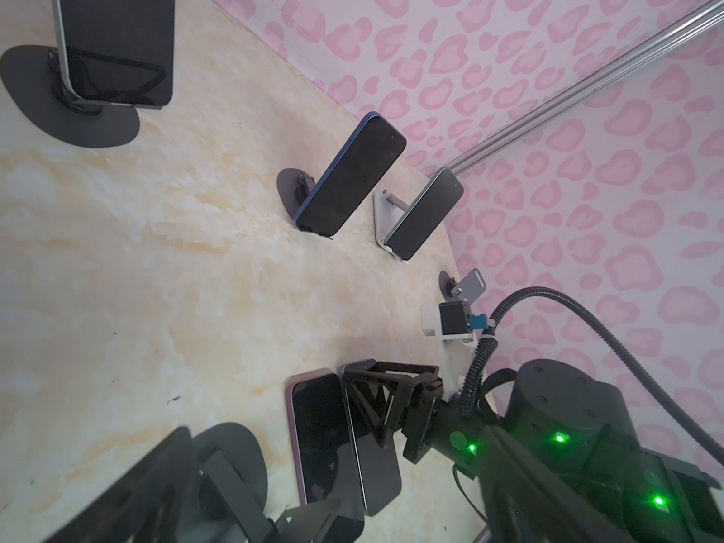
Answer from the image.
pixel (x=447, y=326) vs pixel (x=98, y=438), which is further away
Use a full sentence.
Measured from the camera, the farther of pixel (x=447, y=326) and pixel (x=98, y=438) is pixel (x=447, y=326).
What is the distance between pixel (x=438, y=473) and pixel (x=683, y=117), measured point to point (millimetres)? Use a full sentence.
The estimated distance from pixel (x=683, y=117) to pixel (x=438, y=473) is 766 mm.
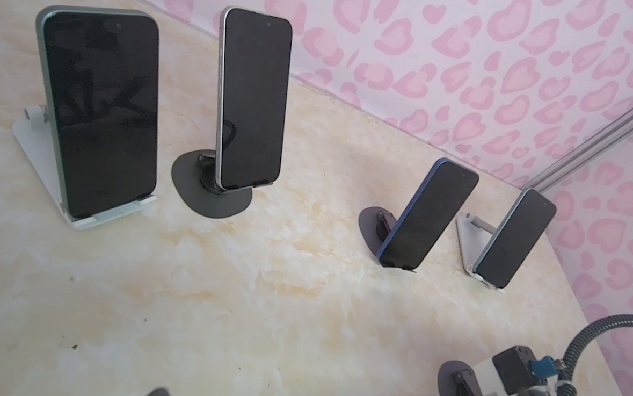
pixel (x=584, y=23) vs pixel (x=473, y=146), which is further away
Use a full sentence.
Measured from the camera, the farther of pixel (x=584, y=23) and pixel (x=473, y=146) is pixel (x=473, y=146).
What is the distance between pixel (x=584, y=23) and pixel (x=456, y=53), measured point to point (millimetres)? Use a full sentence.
The estimated distance from pixel (x=456, y=53) to pixel (x=584, y=23) is 220 mm.
